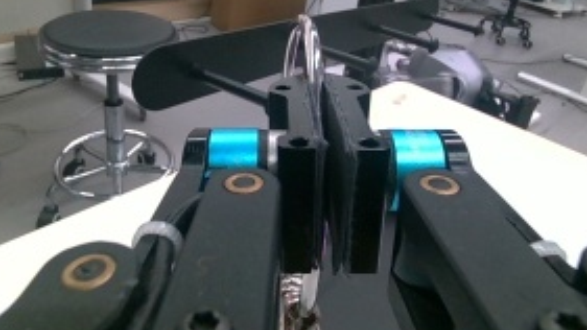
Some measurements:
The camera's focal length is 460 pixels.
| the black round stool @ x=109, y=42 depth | 99 cm. |
